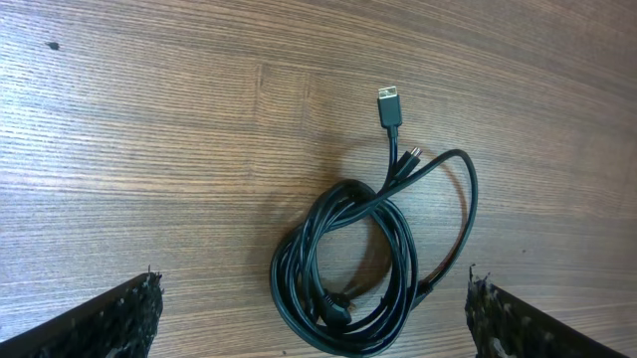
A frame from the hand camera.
[request] how far away is the coil located at x=368, y=264 from the camera in this shot
Reply in plain English.
[reply] Seen from the camera, the coil located at x=368, y=264 lies at a depth of 28.4 cm.
[request] Vertical offset of the silver plug located at x=389, y=99 w.r.t. gripper axis, gripper frame. Reply in plain English.
[reply] In the gripper frame, the vertical correction needed to align with the silver plug located at x=389, y=99 is 2.4 cm up.
[request] What's the lateral misalignment of the coil located at x=368, y=264 relative to the jaws? Reply in plain English.
[reply] Laterally, the coil located at x=368, y=264 lies away from the gripper tips by 4.4 cm right.
[request] Align with the silver plug located at x=389, y=99: left or right? Reply in plain English.
[reply] To grasp the silver plug located at x=389, y=99, the jaws have to slide right.
